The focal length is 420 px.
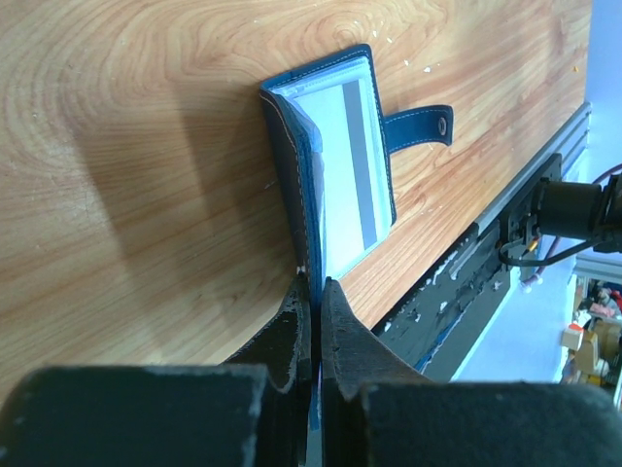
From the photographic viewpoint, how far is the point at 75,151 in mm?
124

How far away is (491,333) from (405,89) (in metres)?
0.31

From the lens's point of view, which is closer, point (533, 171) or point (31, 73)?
point (31, 73)

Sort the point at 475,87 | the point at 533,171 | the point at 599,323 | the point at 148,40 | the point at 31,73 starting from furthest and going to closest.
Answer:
the point at 599,323 > the point at 533,171 > the point at 475,87 > the point at 148,40 > the point at 31,73

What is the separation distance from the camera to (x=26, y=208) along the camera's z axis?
0.12 metres

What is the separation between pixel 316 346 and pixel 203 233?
8.3 cm

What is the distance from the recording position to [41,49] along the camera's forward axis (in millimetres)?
114

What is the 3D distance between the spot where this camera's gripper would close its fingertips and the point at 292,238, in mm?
53

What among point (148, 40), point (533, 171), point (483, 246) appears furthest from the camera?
point (533, 171)

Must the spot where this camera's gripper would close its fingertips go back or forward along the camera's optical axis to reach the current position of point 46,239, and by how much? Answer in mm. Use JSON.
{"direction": "back", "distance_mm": 27}

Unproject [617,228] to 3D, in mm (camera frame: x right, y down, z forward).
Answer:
(305, -5, 407)

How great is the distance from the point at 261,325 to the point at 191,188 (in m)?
0.07

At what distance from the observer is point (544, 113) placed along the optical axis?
1.560ft

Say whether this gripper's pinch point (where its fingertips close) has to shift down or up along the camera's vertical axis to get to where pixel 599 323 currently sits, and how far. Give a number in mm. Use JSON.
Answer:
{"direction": "down", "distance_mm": 941}

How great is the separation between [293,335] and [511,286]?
0.45 metres

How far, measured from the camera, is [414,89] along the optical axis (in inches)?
10.12

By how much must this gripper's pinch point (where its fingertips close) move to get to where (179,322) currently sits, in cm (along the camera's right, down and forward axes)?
(-5.2, 1.5, 1.1)

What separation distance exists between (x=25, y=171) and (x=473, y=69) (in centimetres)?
30.4

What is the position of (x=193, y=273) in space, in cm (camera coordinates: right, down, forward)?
(-4.5, 1.5, 16.1)

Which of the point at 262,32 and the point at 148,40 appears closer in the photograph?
the point at 148,40

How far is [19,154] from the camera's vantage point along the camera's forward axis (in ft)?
0.38

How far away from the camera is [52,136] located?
11.9cm

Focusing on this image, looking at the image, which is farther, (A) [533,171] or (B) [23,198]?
(A) [533,171]

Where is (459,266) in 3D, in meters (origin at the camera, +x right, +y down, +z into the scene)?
(0.127, 0.028, 0.357)

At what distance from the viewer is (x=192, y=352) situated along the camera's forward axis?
0.17 metres

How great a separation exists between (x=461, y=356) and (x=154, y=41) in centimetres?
36.0

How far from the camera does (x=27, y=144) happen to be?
115mm
